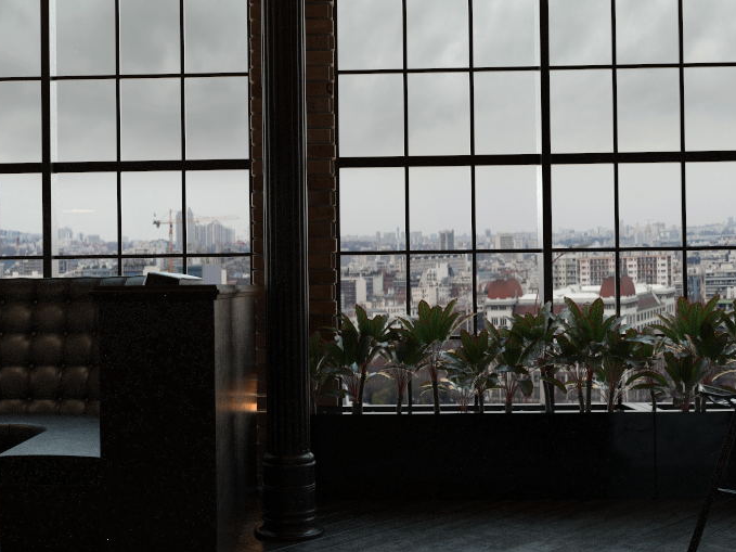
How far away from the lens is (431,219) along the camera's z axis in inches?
226

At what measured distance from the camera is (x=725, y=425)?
519cm

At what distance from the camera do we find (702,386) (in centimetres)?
390

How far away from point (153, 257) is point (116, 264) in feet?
0.75

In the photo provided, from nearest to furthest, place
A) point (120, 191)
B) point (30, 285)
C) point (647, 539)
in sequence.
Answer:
point (647, 539)
point (30, 285)
point (120, 191)

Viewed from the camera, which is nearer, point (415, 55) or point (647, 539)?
point (647, 539)

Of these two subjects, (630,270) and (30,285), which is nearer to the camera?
(30,285)

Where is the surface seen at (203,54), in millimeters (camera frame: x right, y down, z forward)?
(-984, -1321, 5684)

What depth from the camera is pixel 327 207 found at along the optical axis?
5501 millimetres

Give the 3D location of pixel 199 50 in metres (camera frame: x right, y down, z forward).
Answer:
(-1.00, -1.35, 5.68)

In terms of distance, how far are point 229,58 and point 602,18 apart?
221cm

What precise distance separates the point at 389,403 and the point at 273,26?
7.82 feet

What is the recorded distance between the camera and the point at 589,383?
209 inches

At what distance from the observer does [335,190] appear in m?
5.62

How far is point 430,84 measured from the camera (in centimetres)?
574

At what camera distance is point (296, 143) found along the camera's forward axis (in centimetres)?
439

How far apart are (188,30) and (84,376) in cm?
217

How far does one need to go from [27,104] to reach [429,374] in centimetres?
289

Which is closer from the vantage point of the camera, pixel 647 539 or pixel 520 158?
pixel 647 539

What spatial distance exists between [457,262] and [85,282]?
2.15 meters

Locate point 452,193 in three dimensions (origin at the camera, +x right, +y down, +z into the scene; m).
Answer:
(0.50, -0.49, 5.74)

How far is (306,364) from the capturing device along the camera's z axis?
4410 millimetres

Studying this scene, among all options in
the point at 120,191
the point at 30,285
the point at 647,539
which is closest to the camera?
the point at 647,539
